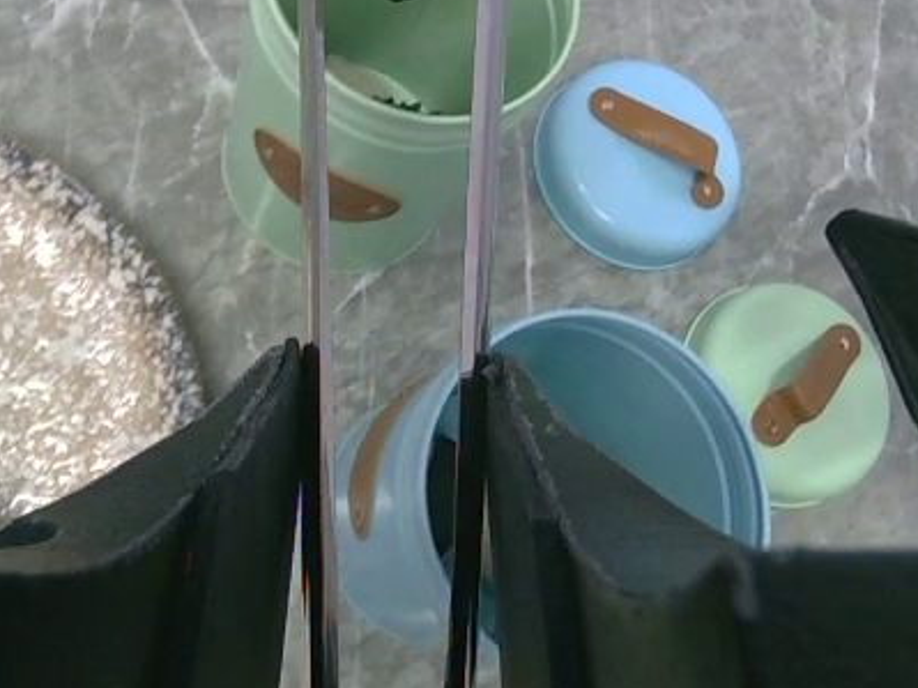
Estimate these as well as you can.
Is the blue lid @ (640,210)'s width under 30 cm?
Yes
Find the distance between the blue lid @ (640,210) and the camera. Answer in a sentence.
It's about 43.4 cm away.
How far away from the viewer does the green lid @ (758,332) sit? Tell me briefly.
Maybe 43.4 cm.
